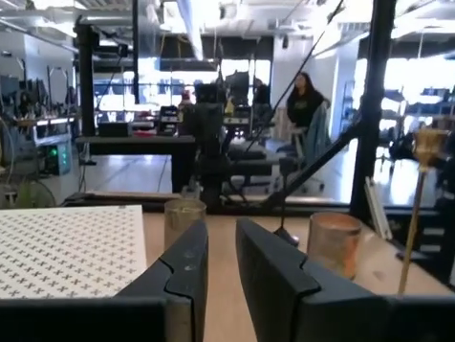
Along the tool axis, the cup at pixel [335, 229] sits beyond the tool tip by 31.6 centimeters.
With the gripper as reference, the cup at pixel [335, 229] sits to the right.
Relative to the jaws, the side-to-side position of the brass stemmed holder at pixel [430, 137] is 24.7 centimeters right.
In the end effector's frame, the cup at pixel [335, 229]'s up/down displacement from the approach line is 18.2 centimeters down.
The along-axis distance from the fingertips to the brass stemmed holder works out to 22.7 centimeters.
